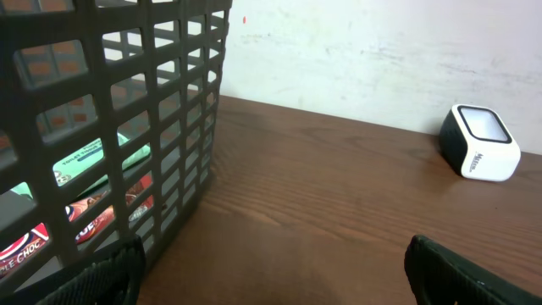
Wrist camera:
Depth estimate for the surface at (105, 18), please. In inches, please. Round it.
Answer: 4
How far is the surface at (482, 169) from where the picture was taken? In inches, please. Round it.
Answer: 17
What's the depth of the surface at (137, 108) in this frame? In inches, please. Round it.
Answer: 6
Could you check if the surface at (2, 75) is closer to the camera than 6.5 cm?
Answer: no
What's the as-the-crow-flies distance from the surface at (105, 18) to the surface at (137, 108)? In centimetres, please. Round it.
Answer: 5
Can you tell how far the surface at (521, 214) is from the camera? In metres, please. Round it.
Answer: 0.39
